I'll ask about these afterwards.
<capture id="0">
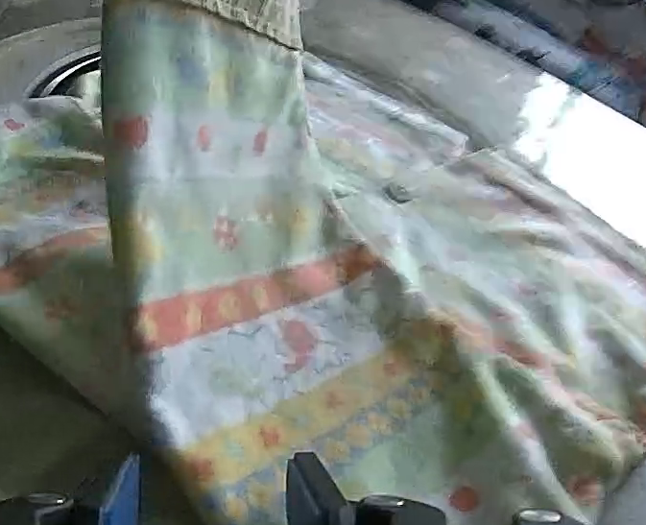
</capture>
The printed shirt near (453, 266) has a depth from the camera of 306 mm.
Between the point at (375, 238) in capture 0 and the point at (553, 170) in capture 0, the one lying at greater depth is the point at (553, 170) in capture 0.
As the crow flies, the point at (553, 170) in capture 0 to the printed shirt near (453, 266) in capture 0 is 164 mm.
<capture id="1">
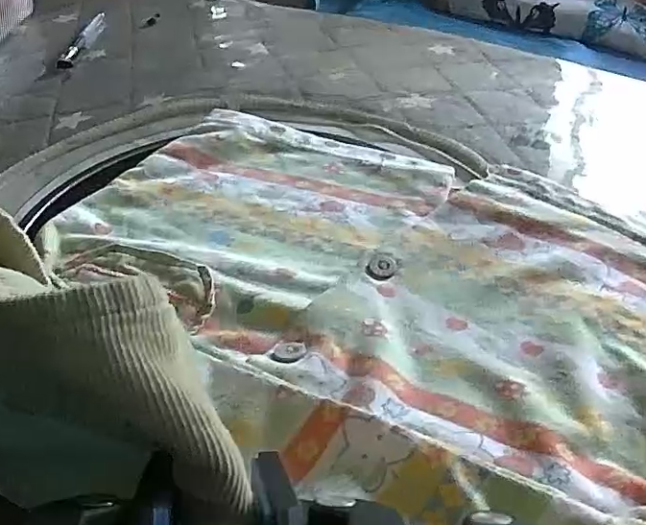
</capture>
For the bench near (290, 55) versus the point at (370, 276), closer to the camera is the point at (370, 276).
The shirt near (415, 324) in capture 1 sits 292 mm from the camera.
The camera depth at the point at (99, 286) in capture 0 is 206 mm.
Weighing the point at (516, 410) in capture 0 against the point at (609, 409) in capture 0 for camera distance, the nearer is the point at (516, 410) in capture 0.
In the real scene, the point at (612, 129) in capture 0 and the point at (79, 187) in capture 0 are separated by 445 mm, point to point.
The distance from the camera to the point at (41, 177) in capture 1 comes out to 397 mm.
